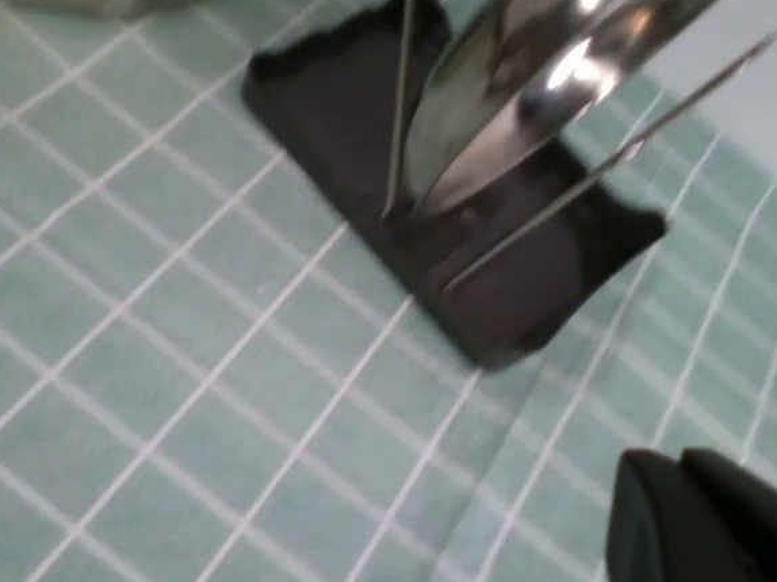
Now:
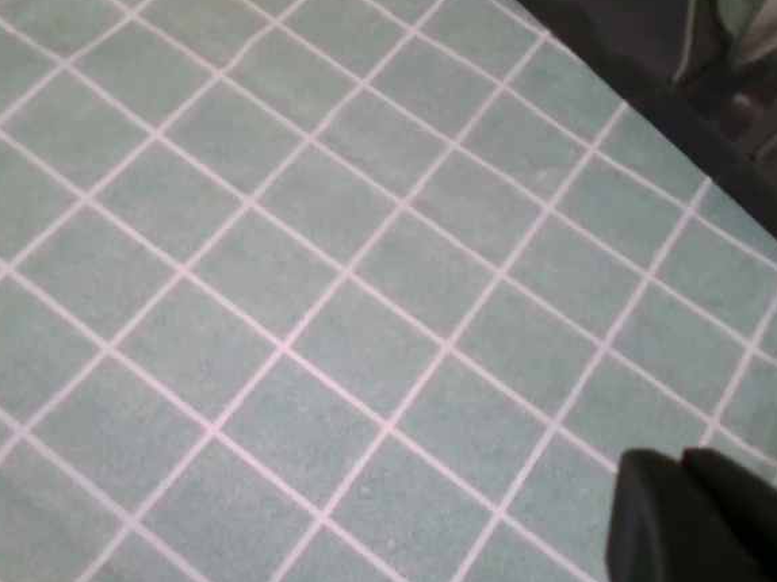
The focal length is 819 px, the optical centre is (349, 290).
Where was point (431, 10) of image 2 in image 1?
[172, 120]
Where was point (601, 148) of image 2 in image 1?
[319, 264]
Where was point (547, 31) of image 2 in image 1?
[282, 152]
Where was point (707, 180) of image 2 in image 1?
[408, 300]
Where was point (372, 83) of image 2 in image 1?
[103, 187]
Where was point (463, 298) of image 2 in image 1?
[169, 404]
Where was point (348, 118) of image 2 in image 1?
[74, 220]
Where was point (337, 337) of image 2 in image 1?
[32, 443]
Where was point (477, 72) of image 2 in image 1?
[210, 184]
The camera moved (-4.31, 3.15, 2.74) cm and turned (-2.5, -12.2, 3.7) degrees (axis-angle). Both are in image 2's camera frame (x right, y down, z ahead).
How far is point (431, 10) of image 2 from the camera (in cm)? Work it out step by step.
In image 1: (172, 120)
Lens distortion: small
With the camera's turn undone = (172, 120) rotated by (2.5, 12.2, -3.7) degrees = (337, 93)
Disparity in x = 337 - 431 = -94 px
Pixels from centre = 337 - 349 = -12 px
Depth = (focal length * move right - pixels from centre * move ahead) / disparity = (819 * (-4.31) - (-12) * 2.74) / (-94) = (-3529.89 - (-32.88)) / (-94) = -3497.01 / (-94) = 37.2 cm
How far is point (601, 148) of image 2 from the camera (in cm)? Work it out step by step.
In image 1: (319, 264)
Lens distortion: small
With the camera's turn undone = (319, 264) rotated by (2.5, 12.2, -3.7) degrees = (492, 224)
Disparity in x = 492 - 601 = -109 px
Pixels from centre = 492 - 349 = 143 px
Depth = (focal length * move right - pixels from centre * move ahead) / disparity = (819 * (-4.31) - 143 * 2.74) / (-109) = (-3529.89 - 391.82) / (-109) = -3921.71 / (-109) = 36.0 cm
